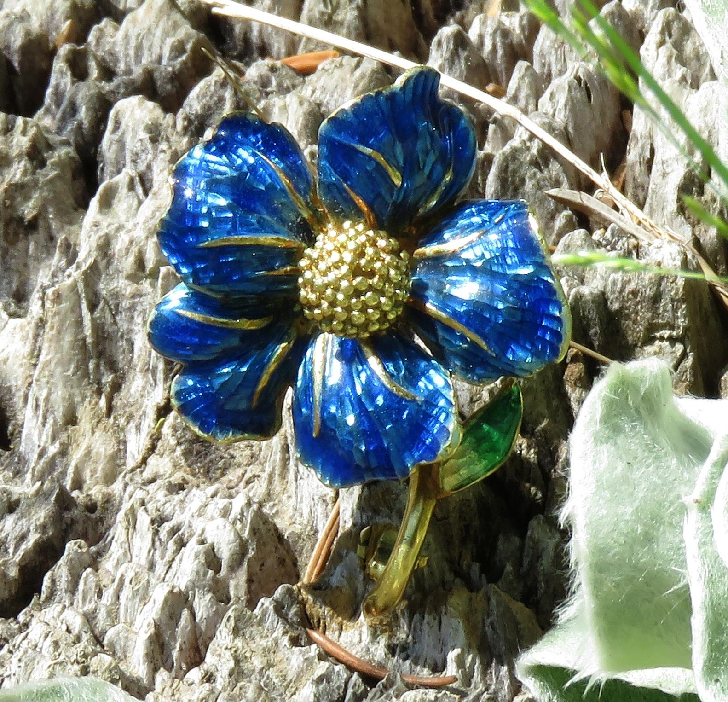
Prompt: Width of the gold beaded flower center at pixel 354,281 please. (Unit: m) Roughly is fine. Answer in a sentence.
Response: The estimated width of the gold beaded flower center at pixel 354,281 is 0.01 m.

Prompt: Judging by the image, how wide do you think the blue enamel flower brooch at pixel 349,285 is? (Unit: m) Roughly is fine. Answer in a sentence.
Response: To grasp the blue enamel flower brooch at pixel 349,285, the gripper must open about 0.04 m.

